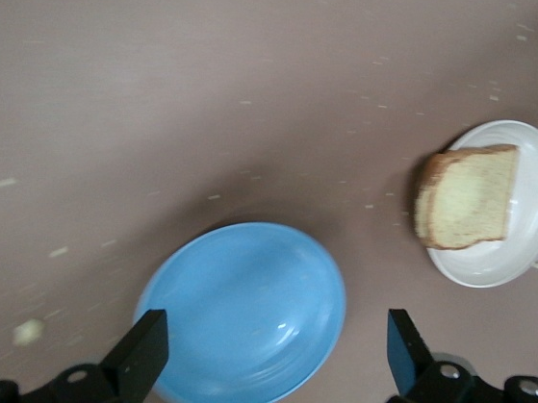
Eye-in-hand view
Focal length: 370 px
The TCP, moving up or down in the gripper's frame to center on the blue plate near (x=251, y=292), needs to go 73 mm down.
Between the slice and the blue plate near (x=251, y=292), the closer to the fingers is the blue plate.
